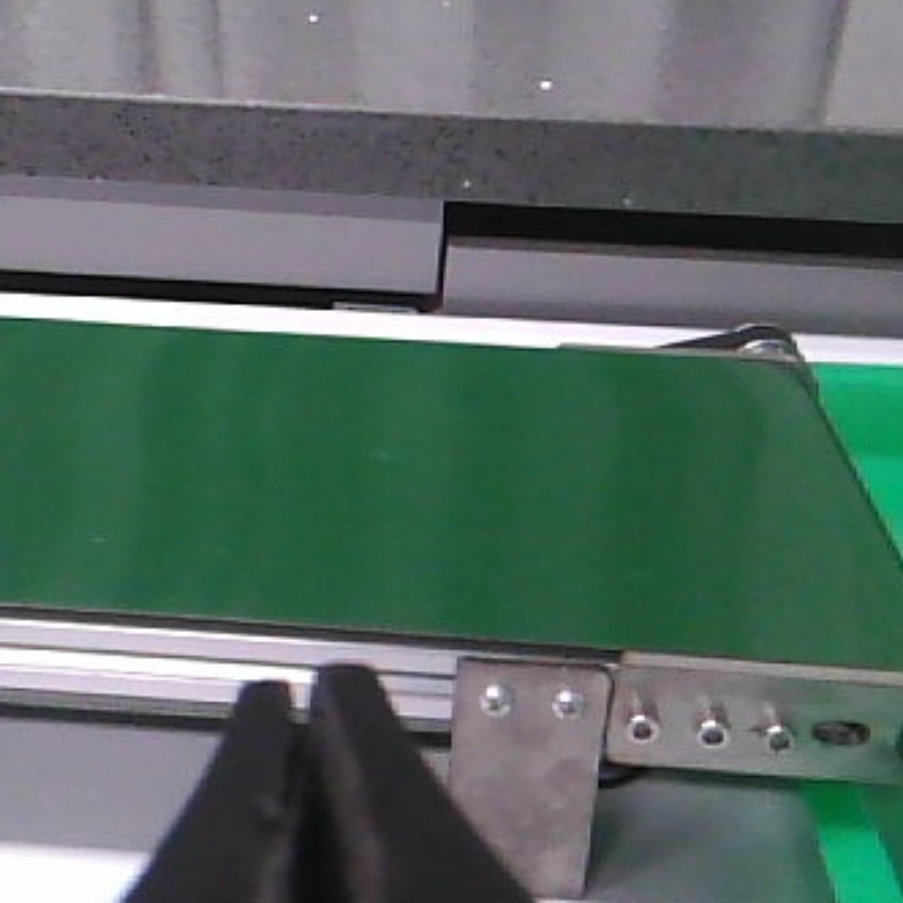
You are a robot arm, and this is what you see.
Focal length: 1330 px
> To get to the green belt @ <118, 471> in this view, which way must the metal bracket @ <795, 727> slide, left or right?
left
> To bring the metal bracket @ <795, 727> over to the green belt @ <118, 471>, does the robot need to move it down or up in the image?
up
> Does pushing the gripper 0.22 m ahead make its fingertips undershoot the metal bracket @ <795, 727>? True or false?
false
